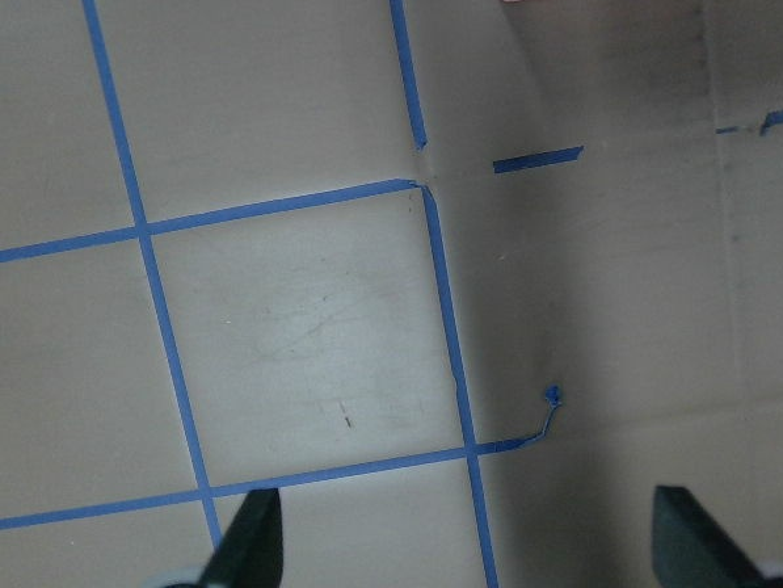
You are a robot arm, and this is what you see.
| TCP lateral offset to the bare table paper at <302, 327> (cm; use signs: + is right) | -11.6 |
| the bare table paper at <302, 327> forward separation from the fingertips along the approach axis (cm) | 35.9 |
